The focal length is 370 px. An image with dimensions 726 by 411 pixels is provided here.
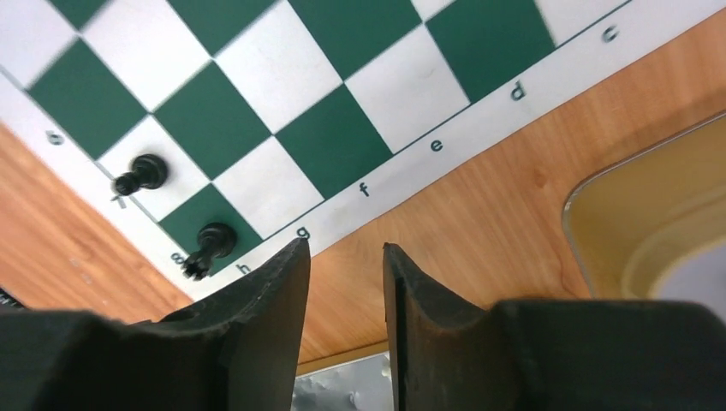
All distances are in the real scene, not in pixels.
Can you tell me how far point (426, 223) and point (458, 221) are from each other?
0.048ft

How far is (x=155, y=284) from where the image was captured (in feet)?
0.626

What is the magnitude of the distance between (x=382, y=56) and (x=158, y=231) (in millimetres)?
132

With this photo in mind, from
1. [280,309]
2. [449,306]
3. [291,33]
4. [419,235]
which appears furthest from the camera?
[419,235]

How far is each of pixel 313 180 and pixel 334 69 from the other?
0.156 ft

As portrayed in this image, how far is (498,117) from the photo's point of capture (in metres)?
0.150

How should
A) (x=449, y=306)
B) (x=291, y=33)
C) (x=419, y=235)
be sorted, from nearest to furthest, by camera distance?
(x=449, y=306) → (x=291, y=33) → (x=419, y=235)

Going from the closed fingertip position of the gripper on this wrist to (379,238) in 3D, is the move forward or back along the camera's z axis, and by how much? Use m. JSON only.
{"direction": "forward", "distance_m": 0.026}

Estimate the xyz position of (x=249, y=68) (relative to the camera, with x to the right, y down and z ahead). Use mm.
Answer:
(-43, -53, 145)

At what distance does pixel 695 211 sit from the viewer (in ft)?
0.383

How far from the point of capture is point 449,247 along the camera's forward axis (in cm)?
17.6

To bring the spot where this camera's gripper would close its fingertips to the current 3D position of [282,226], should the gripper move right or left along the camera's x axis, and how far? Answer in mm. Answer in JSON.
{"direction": "left", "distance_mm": 30}

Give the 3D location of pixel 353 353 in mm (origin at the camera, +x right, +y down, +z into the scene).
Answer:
(-3, 83, 203)

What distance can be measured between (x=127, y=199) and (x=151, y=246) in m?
0.026

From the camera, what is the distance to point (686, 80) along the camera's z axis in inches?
5.62

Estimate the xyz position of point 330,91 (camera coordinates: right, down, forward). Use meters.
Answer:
(-0.012, -0.045, 0.148)

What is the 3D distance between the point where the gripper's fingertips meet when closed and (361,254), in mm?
32

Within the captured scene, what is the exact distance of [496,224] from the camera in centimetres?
17.1

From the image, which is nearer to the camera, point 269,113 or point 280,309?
point 280,309

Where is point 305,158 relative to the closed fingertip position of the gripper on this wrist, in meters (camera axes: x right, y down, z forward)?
(-0.018, -0.037, 0.010)

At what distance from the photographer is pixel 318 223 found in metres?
0.173

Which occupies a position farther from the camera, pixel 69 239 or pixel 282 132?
pixel 69 239

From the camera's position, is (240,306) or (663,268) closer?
(240,306)

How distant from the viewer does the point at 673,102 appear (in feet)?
0.479

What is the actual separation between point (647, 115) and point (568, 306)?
0.157 meters

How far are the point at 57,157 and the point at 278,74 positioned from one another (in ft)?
0.358

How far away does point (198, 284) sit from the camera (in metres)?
0.189
